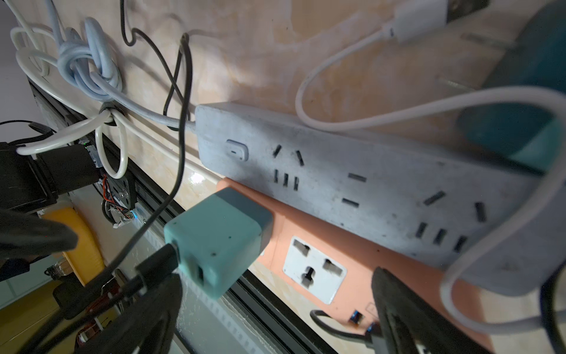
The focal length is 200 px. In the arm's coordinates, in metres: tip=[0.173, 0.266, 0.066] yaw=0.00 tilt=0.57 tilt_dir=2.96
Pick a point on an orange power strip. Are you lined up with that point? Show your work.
Orange power strip: at (336, 233)
Where the gripper would land: (304, 247)
Offset right in the image: about 0.017 m
Offset up in the image: about 0.012 m
Image right, in the arm's axes = (cos(yaw), sin(yaw)) = (cos(0.00), sin(0.00)) = (1.000, 0.000)
Image up, in the arm's axes = (-sin(yaw), cos(yaw)) = (0.000, 1.000)
Move = offset right * image right + offset up * image up = 0.017 * (1.000, 0.000) + 0.012 * (0.000, 1.000) = (0.017, 0.012) m
Goal = tip + move = (0.173, 0.266) + (0.017, 0.012) = (0.190, 0.278) m
Length of the move = sqrt(0.017^2 + 0.012^2) = 0.021 m
Lined up (within 0.02 m)? 0.021 >= 0.02, so no
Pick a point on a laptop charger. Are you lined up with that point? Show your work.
Laptop charger: at (218, 239)
Where the gripper would land: (304, 247)
Offset right in the image: about -0.031 m
Offset up in the image: about 0.016 m
Image right, in the arm's axes = (cos(yaw), sin(yaw)) = (cos(0.00), sin(0.00)) = (1.000, 0.000)
Image up, in the arm's axes = (-sin(yaw), cos(yaw)) = (0.000, 1.000)
Move = offset right * image right + offset up * image up = -0.031 * (1.000, 0.000) + 0.016 * (0.000, 1.000) = (-0.031, 0.016) m
Goal = tip + move = (0.173, 0.266) + (-0.031, 0.016) = (0.142, 0.282) m
Length of the move = sqrt((-0.031)^2 + 0.016^2) = 0.035 m
Lined up (within 0.02 m)? 0.035 >= 0.02, so no
